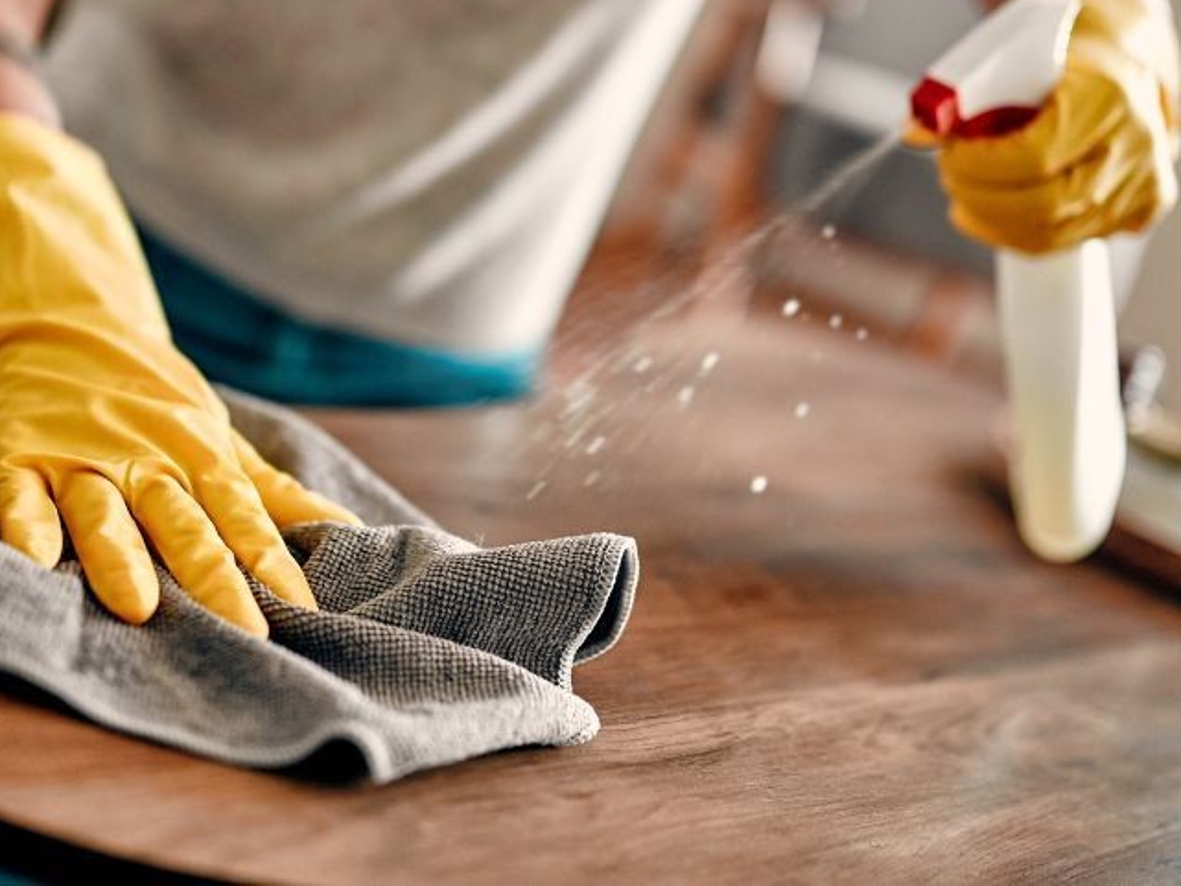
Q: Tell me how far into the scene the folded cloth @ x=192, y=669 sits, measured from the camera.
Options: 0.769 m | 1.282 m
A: 0.769 m
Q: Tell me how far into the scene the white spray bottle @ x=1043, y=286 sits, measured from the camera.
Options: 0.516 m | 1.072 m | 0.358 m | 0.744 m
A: 1.072 m
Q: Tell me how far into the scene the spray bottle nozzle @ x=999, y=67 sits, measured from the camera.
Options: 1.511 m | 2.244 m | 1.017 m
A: 1.017 m
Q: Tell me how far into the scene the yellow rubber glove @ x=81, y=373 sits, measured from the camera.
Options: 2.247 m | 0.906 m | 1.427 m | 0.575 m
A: 0.906 m
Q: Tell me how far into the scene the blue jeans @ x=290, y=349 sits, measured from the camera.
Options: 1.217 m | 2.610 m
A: 1.217 m
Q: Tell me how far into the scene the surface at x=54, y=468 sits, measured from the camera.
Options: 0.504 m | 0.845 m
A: 0.845 m
